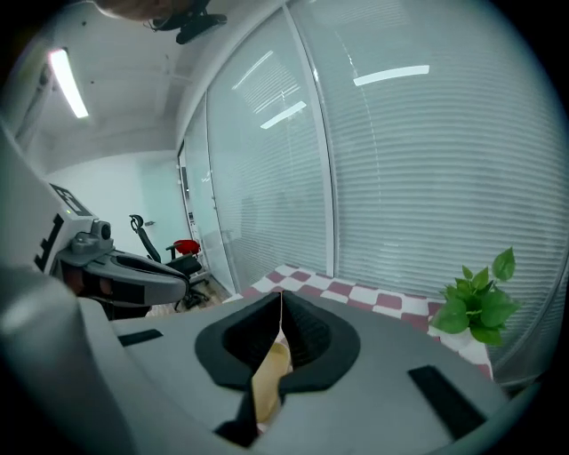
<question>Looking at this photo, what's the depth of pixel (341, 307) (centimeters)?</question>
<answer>Pixel (341, 307) sits about 7.7 centimeters away.</answer>
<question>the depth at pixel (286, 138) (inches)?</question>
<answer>About 21.5 inches.</answer>
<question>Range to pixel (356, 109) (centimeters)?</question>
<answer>Pixel (356, 109) sits about 33.9 centimeters away.</answer>
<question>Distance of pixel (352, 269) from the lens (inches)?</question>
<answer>About 19.1 inches from the camera.</answer>
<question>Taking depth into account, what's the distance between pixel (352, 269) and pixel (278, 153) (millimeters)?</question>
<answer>Roughly 608 millimeters in a straight line.</answer>
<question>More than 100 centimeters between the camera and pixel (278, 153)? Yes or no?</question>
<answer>no</answer>
